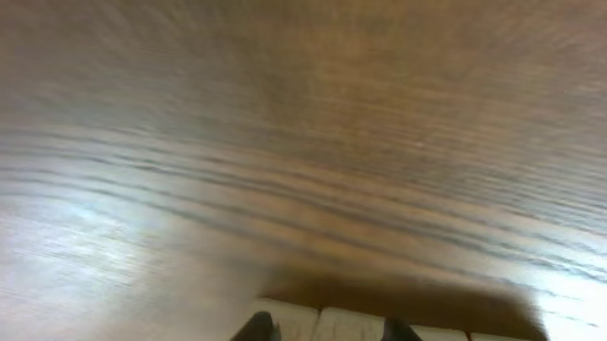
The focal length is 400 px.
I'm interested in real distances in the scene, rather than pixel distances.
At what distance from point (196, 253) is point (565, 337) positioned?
0.145 metres

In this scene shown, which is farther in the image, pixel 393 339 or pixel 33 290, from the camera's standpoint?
pixel 33 290

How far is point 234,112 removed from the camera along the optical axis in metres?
0.141

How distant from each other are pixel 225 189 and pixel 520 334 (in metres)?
0.123

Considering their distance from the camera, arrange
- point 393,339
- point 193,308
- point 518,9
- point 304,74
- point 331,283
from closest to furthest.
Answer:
1. point 393,339
2. point 518,9
3. point 304,74
4. point 331,283
5. point 193,308

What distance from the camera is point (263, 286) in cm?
16.2

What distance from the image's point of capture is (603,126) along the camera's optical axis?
0.372 ft

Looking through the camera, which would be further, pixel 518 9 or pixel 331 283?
pixel 331 283

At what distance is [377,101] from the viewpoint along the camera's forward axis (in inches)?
5.03

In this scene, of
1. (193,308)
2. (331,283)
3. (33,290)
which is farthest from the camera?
(33,290)

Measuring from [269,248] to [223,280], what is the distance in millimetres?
27

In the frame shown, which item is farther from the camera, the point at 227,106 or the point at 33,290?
the point at 33,290

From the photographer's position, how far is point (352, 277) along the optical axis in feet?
0.493

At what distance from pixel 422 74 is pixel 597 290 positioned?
3.77 inches

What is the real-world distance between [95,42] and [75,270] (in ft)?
0.339

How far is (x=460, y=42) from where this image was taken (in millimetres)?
116

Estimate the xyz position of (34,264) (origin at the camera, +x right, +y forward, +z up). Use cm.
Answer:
(-12.5, 19.0, -4.4)

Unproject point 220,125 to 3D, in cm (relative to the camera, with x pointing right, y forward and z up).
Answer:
(-2.9, 14.4, 1.6)

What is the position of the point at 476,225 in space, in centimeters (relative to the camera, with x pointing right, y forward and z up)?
(5.9, 13.2, -1.9)

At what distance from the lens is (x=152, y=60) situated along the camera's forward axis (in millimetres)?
143

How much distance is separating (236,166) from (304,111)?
0.034m

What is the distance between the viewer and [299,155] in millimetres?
140

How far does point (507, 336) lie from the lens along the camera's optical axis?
5.60 inches
